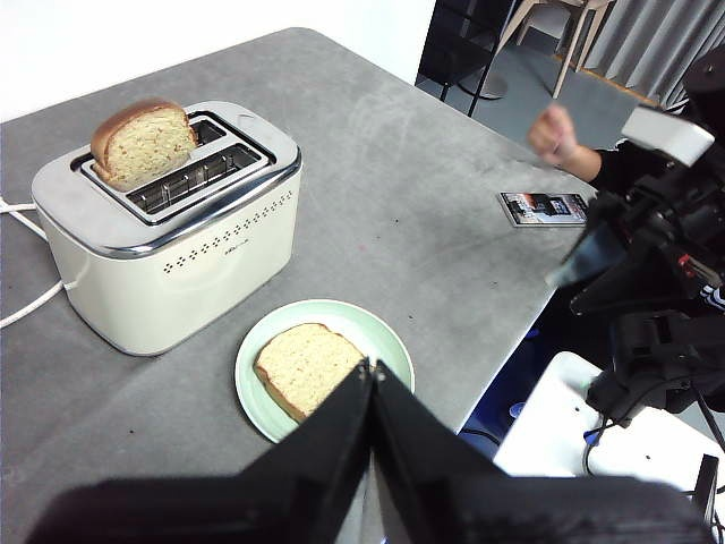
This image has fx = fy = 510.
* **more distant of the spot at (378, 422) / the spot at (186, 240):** spot at (186, 240)
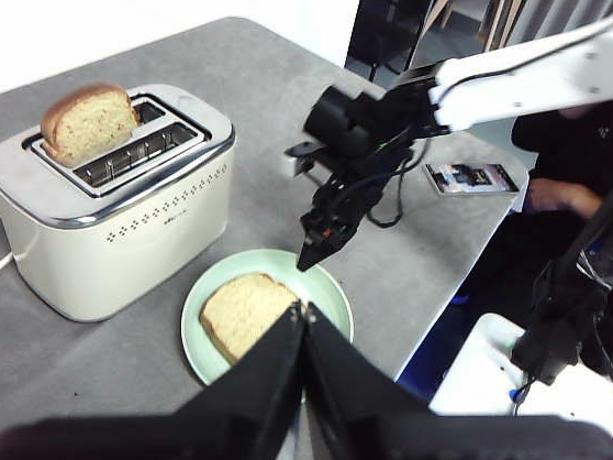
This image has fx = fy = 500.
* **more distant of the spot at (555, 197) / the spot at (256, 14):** spot at (256, 14)
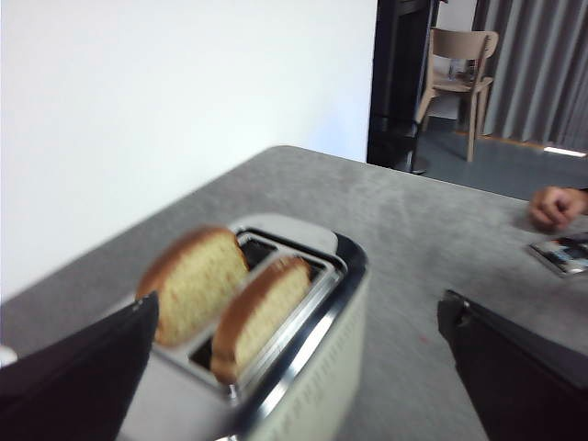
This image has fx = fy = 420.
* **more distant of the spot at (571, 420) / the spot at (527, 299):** spot at (527, 299)
